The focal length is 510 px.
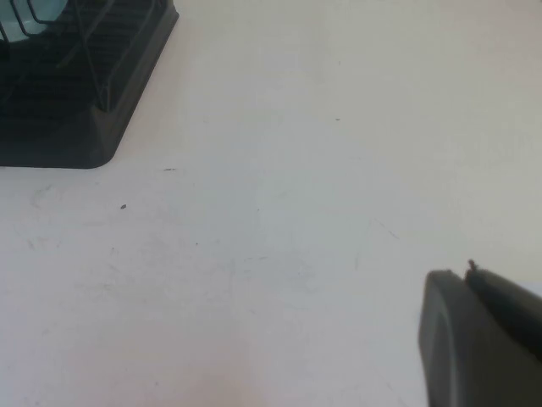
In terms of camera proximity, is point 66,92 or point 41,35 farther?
point 41,35

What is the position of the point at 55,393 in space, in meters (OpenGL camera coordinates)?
(-0.096, -0.085, -0.239)

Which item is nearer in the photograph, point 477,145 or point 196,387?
point 196,387

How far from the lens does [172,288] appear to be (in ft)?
0.932

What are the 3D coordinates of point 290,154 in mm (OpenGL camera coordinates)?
(20, 40, -379)

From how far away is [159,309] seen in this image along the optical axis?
0.273 meters

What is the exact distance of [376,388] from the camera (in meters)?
0.238

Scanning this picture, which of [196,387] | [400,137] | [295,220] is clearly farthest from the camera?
[400,137]

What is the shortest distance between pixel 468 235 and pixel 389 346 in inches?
3.93

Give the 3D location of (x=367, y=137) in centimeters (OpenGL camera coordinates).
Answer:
(7.9, 5.5, -39.4)

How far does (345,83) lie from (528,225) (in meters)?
0.207

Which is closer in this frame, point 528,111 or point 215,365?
point 215,365

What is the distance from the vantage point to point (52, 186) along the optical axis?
0.352 m

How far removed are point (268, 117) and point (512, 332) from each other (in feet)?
1.138

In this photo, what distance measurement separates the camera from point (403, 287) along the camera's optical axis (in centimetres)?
28.3

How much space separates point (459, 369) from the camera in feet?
0.228

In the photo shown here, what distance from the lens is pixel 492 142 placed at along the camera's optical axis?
389mm

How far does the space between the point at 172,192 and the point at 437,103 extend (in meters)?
0.237

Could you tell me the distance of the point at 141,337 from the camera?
26.1 centimetres

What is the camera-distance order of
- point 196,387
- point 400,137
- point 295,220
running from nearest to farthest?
1. point 196,387
2. point 295,220
3. point 400,137

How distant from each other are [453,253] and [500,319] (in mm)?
222

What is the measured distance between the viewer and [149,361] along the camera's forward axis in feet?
0.820

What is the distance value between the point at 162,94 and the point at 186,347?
26.1 cm
